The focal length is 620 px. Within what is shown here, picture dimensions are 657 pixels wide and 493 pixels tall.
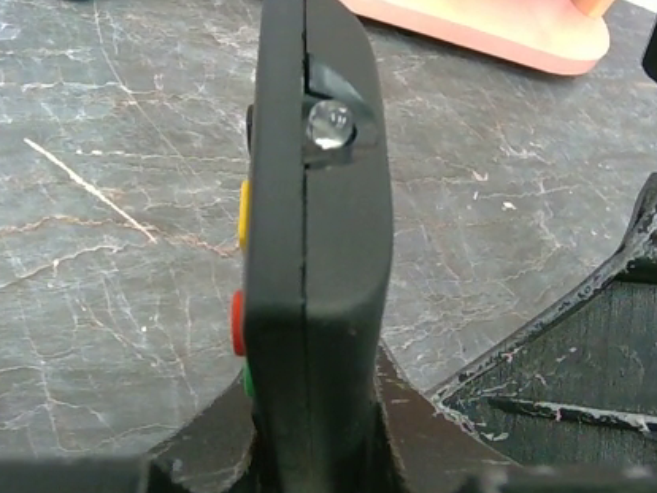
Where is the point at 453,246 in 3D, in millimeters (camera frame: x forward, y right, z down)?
(325, 65, 0)

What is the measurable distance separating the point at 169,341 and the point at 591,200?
0.976 ft

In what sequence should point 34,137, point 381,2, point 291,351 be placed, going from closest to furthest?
point 291,351 < point 34,137 < point 381,2

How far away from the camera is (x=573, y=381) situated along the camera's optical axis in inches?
5.63

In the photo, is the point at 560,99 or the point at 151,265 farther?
the point at 560,99

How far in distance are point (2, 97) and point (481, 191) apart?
249 millimetres

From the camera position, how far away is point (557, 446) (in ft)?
0.46

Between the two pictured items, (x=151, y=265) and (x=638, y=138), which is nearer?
(x=151, y=265)

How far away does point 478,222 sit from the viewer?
1.133ft

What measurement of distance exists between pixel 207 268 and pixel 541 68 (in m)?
0.32

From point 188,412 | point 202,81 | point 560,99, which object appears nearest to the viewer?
point 188,412

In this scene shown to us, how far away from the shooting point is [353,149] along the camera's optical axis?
75 millimetres

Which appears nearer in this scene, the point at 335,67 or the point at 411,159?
the point at 335,67

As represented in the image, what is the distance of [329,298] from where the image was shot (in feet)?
0.21

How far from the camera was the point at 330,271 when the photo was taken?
0.07 m

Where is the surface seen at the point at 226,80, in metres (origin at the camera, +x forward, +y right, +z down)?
(0.331, -0.054, -0.087)

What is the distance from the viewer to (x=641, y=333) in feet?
0.46

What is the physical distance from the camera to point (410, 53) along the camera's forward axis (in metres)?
0.42

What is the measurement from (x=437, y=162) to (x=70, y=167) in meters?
0.20

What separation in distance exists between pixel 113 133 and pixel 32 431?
0.453 feet

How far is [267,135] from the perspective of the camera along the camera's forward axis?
7.5cm

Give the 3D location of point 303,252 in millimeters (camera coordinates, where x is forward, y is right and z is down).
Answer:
(68, -3, 1)

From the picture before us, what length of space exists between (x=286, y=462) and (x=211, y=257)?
18.3 centimetres
